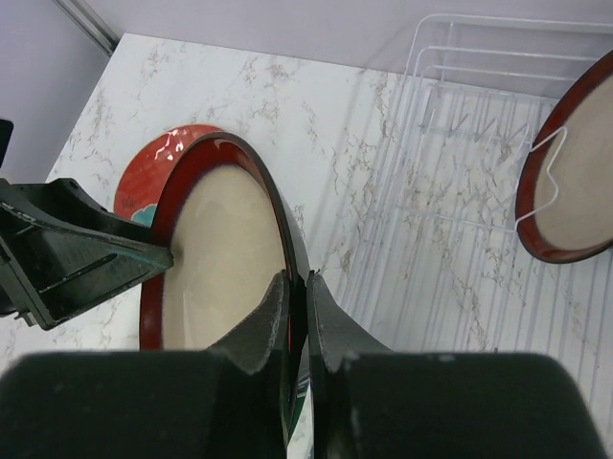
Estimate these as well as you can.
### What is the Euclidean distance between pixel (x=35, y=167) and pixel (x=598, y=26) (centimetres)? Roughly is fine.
About 81 centimetres.

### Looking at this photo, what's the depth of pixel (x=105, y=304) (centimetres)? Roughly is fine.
About 52 centimetres.

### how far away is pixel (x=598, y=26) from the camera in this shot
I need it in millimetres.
About 356 millimetres.

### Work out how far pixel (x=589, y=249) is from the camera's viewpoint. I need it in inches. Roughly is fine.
About 11 inches.

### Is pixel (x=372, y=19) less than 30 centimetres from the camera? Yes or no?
No.

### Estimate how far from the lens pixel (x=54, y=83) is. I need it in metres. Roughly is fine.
About 0.63 metres.

